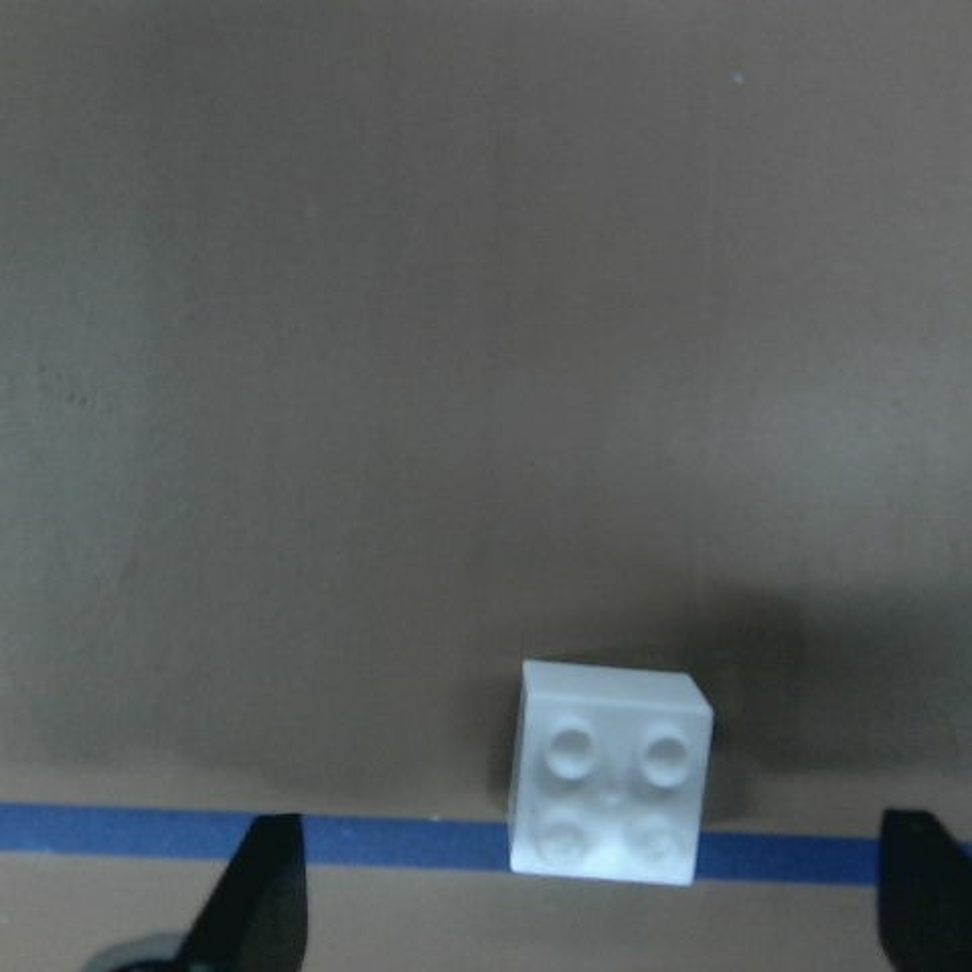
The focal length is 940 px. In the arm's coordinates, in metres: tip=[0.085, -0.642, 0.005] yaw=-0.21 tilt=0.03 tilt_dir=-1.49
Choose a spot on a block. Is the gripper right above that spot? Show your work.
Block: at (614, 740)
Where the gripper would land: (596, 825)
Offset right in the image ≈ 0.003 m
Offset up in the image ≈ 0.016 m
Image right, in the arm's axes = (cos(yaw), sin(yaw)) = (cos(-0.21), sin(-0.21)) = (0.978, -0.208)
Image up, in the arm's axes = (-sin(yaw), cos(yaw)) = (0.208, 0.978)
Move = offset right * image right + offset up * image up = 0.003 * (0.978, -0.208) + 0.016 * (0.208, 0.978) = (0.006, 0.015) m
Target = tip + move = (0.085, -0.642) + (0.006, 0.015) = (0.091, -0.627) m
Distance to move = sqrt(0.006^2 + 0.015^2) = 0.016 m
Lined up (within 0.02 m)? 0.016 < 0.02, so yes
